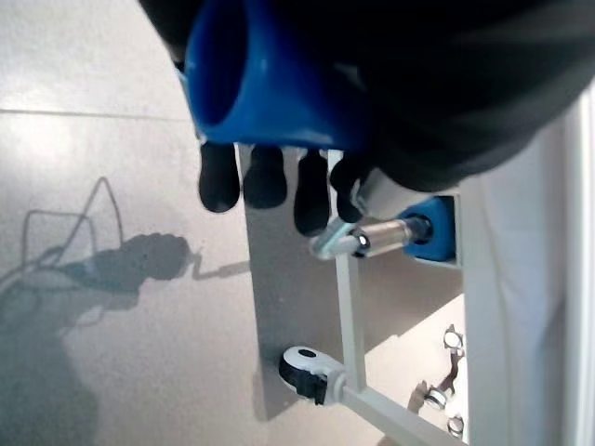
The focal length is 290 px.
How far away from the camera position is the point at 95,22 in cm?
42.3

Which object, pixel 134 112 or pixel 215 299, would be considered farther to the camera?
pixel 215 299

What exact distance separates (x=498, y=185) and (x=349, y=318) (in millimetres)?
376

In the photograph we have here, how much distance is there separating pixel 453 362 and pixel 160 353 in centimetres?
107.8

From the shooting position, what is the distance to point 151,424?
0.478 meters

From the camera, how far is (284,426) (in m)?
0.635

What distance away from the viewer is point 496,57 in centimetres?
4.8

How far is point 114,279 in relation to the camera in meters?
0.447

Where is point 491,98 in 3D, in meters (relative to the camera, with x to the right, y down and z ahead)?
(0.034, -0.026, 0.053)

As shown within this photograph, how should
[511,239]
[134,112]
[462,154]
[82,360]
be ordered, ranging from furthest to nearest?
[134,112] > [82,360] > [511,239] > [462,154]

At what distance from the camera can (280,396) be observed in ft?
2.055

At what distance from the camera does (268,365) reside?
60.7cm

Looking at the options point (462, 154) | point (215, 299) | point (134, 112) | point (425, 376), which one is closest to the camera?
point (462, 154)

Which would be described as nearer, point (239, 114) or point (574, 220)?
point (239, 114)

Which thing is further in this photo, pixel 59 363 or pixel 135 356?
pixel 135 356

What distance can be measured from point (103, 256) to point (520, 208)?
509mm

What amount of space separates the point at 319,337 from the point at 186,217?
40.7 centimetres

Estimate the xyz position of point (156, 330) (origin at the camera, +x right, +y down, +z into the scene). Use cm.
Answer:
(-24.2, 14.9, 48.1)

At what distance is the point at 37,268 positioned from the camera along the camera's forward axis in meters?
0.394

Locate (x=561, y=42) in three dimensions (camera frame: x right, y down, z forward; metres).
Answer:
(0.040, -0.031, 0.045)

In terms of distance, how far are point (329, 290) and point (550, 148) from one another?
0.565 metres

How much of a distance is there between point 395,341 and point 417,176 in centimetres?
93.6

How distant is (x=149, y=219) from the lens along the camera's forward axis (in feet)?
1.550
